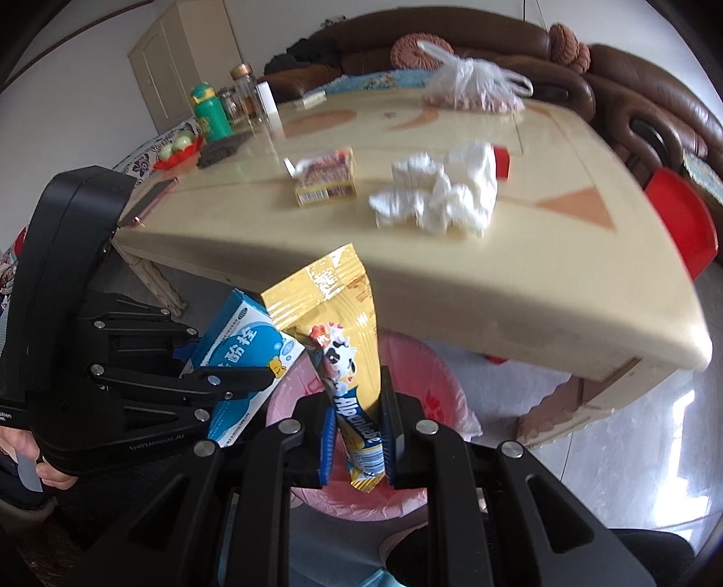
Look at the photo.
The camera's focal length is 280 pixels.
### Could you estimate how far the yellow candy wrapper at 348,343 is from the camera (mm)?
85mm from the camera.

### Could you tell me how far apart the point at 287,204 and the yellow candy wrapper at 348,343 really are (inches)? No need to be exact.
Close to 10in.

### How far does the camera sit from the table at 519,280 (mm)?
The camera is 169mm from the table at 519,280.

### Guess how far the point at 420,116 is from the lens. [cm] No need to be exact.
About 42cm from the camera.

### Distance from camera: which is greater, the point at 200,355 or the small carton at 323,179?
I think the small carton at 323,179.

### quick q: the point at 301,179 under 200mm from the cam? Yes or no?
No.

